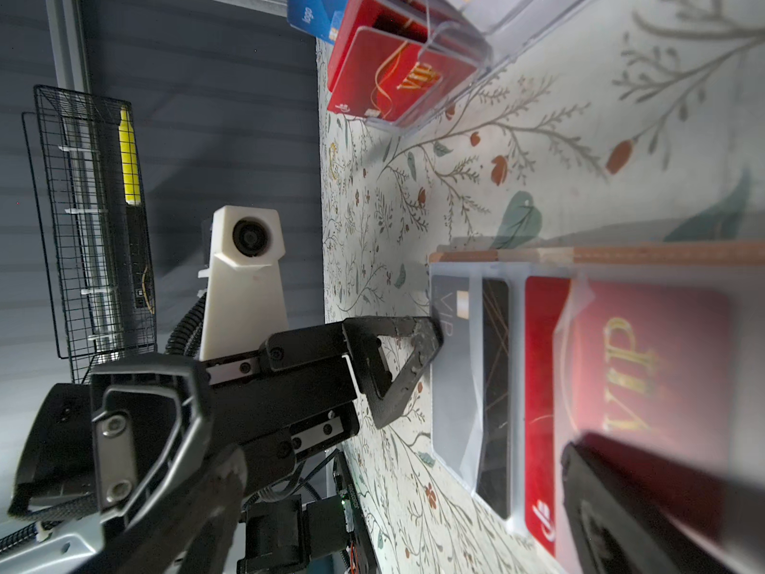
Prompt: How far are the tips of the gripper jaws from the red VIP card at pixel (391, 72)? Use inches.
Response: 6.0

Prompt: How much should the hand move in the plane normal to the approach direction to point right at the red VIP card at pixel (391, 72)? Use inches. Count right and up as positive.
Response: [-0.2, 4.0]

